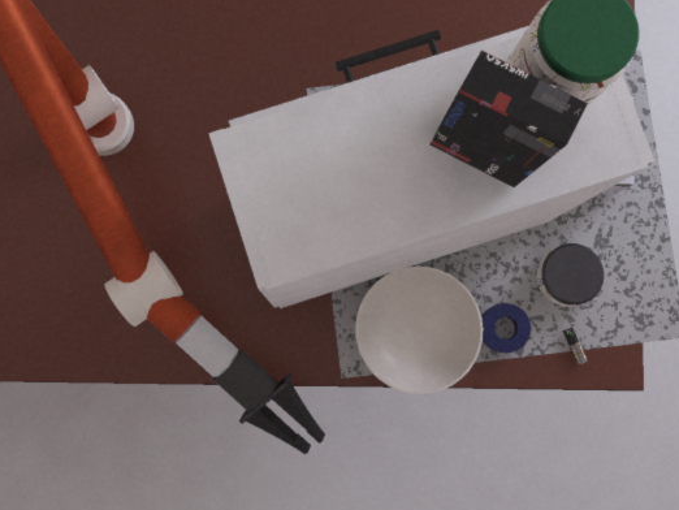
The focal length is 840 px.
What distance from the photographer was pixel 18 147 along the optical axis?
1.19 m

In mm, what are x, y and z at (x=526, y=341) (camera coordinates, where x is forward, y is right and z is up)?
(1161, 255, -118)

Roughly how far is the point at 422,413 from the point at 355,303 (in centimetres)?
66.2

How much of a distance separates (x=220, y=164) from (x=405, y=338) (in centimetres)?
44.9

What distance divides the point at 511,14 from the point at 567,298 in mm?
417

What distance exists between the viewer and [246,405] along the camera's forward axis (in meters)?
1.04

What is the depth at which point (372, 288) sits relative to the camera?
1.13 m

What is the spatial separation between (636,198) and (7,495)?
1.35 metres

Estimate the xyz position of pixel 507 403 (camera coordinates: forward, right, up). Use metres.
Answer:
(1.775, 0.352, -0.312)

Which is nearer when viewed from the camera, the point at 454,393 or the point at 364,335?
the point at 364,335

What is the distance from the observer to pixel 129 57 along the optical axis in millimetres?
1208

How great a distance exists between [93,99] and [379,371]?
1.672ft

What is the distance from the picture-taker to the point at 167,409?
5.743ft

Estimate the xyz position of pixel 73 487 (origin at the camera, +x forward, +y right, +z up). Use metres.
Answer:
(1.726, -0.551, -0.482)

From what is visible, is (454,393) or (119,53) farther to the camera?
(454,393)

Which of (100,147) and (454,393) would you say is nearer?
(100,147)

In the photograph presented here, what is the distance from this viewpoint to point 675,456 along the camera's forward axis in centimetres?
177.4

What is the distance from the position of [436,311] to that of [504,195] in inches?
14.45

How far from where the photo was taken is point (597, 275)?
1.16 metres

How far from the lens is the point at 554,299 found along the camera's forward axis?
3.807 ft

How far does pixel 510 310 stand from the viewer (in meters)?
1.17
